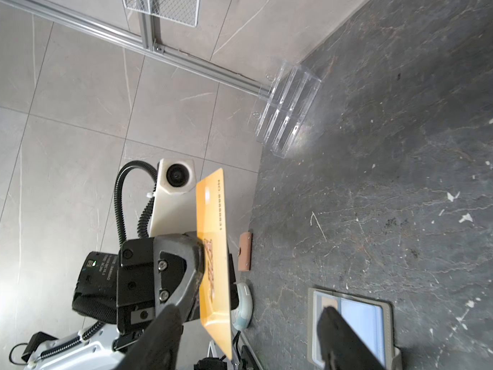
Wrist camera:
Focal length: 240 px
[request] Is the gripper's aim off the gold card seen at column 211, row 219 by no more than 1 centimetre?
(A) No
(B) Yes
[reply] A
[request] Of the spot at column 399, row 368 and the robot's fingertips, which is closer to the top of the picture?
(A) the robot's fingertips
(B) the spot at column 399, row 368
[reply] A
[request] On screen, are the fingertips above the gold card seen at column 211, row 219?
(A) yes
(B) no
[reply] B
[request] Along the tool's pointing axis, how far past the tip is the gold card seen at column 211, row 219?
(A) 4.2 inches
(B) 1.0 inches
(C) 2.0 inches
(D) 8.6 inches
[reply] C
